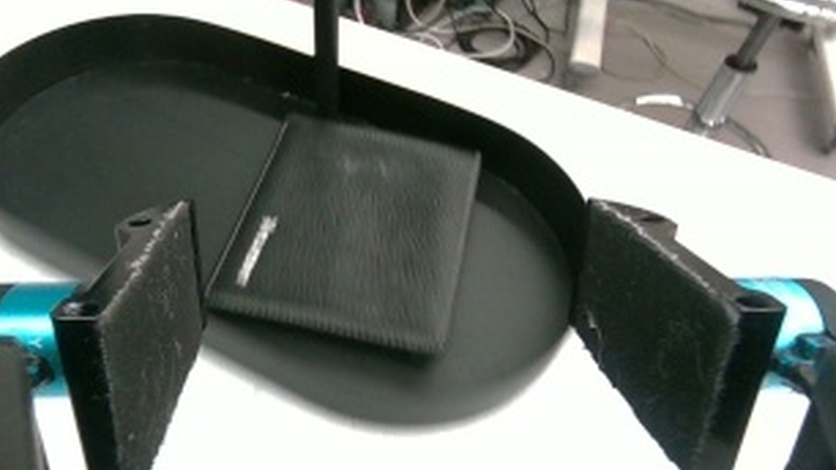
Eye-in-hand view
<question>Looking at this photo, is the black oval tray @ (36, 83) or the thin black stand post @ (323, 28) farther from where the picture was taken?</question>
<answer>the black oval tray</answer>
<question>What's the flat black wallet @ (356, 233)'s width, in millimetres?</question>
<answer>91mm</answer>
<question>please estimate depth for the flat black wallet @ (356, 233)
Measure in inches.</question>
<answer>9.6in</answer>
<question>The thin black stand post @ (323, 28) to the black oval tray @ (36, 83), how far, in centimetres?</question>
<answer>15.8cm</answer>
